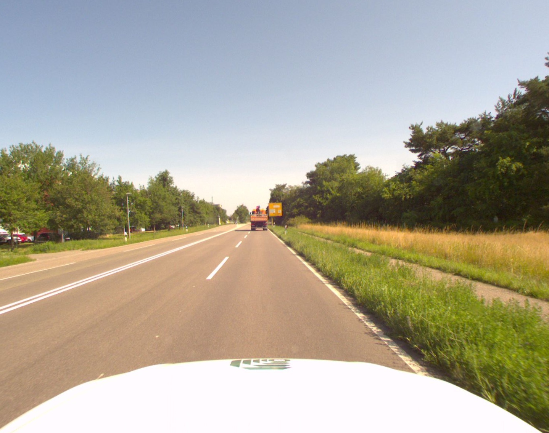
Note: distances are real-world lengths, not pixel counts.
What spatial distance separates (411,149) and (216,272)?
47.0 metres

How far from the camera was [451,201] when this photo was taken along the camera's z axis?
139 feet

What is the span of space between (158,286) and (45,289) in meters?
2.62

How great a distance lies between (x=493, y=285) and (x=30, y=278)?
40.6ft

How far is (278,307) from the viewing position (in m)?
6.47

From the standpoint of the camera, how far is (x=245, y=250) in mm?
18434

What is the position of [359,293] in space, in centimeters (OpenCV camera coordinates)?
(157, 144, 704)

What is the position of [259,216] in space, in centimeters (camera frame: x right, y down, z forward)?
(-237, 3, 5414)

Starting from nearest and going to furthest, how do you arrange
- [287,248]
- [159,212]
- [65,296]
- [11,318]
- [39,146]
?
1. [11,318]
2. [65,296]
3. [287,248]
4. [39,146]
5. [159,212]

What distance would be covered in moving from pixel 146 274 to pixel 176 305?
4293mm

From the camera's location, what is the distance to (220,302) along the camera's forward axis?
22.4 ft

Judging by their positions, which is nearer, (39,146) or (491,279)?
(491,279)

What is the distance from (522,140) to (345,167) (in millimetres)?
43361

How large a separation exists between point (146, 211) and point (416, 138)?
41181 mm

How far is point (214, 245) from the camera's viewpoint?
73.9 ft

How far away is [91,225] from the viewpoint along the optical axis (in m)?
41.8

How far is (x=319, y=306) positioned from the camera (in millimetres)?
6476

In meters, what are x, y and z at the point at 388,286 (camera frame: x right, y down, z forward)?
(1.93, 1.18, 6.42)

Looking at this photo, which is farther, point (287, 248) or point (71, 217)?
point (71, 217)

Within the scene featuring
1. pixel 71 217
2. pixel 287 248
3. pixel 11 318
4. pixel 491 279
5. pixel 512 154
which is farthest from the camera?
pixel 71 217

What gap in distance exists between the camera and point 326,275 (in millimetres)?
10115

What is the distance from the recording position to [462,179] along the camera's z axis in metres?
41.3
